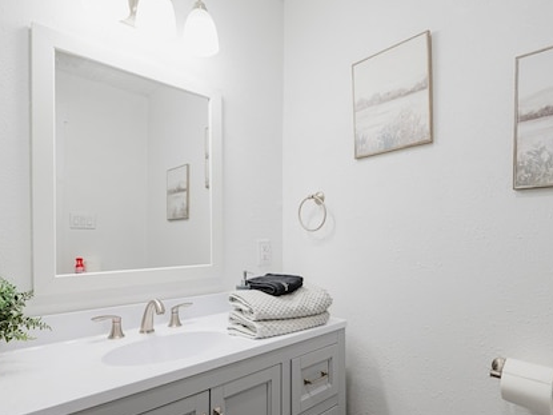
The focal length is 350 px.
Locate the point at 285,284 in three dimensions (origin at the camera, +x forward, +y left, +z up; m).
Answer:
(1.25, -0.03, -0.28)

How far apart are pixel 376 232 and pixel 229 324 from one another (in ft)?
2.22

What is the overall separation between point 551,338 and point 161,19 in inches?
62.9

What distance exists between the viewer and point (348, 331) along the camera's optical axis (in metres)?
1.47

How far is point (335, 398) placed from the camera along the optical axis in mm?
1251

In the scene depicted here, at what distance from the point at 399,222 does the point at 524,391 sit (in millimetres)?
651

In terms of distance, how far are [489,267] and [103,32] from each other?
59.3 inches

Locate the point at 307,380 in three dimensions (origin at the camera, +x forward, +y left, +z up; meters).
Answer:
(1.16, -0.11, -0.60)

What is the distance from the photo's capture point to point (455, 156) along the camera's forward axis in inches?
47.3

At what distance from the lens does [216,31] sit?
1.53 meters

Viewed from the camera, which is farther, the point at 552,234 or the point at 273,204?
the point at 273,204

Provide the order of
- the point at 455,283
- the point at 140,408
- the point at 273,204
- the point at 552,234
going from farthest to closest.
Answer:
the point at 273,204, the point at 455,283, the point at 552,234, the point at 140,408

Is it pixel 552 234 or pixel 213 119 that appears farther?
pixel 213 119

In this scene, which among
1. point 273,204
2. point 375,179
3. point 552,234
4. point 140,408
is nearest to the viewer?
point 140,408

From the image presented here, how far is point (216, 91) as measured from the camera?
154cm

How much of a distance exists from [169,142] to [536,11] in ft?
4.20

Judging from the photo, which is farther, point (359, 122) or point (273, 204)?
point (273, 204)

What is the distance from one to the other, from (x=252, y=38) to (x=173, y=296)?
1230 millimetres

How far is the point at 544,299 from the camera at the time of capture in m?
0.99

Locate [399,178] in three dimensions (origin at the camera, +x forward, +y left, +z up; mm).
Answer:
(1349, -471, 107)

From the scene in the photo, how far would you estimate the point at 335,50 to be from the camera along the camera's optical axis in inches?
63.5

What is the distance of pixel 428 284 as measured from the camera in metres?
1.24

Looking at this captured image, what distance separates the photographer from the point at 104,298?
1189 mm
